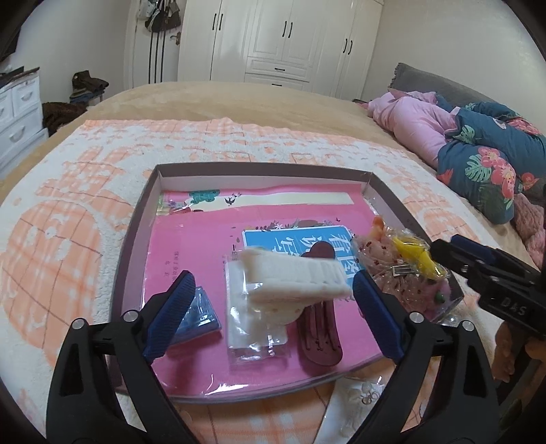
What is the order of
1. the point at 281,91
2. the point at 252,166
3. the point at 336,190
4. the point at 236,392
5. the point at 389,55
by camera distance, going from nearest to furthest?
the point at 236,392 < the point at 252,166 < the point at 336,190 < the point at 281,91 < the point at 389,55

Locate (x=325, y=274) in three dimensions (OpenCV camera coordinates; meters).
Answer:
(0.033, 0.035, 0.125)

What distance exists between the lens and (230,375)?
0.358 feet

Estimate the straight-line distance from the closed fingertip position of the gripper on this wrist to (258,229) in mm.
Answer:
90

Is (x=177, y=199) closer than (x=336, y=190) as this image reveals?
Yes

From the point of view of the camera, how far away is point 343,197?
0.288 meters

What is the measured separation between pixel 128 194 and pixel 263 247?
0.599ft

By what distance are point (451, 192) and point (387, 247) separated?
488 mm

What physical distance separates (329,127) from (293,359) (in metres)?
0.634

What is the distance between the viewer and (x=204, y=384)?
0.329 ft

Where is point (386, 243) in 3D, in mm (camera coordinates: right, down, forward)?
(117, 26, 192)

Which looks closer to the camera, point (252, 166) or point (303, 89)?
point (252, 166)

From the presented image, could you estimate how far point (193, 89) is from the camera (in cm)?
86.2

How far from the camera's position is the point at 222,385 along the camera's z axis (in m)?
0.103

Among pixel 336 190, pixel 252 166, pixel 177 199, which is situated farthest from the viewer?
pixel 336 190

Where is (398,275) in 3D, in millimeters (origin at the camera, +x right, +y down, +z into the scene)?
(118, 54, 166)

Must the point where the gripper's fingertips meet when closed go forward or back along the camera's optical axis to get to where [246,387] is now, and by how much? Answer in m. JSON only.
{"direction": "back", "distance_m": 0.026}

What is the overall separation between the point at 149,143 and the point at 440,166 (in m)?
0.801

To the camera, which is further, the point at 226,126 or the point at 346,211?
the point at 226,126

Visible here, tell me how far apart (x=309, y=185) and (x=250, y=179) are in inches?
3.20

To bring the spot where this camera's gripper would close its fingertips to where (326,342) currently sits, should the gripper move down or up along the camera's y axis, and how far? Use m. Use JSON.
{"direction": "down", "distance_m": 0.055}

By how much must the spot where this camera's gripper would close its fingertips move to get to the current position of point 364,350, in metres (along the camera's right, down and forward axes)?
(0.074, 0.073, 0.003)

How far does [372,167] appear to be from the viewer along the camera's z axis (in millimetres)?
404

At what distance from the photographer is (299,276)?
4.52 inches

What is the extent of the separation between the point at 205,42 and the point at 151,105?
1.928m

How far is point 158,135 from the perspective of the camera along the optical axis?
0.355m

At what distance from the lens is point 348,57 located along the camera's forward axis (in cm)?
197.0
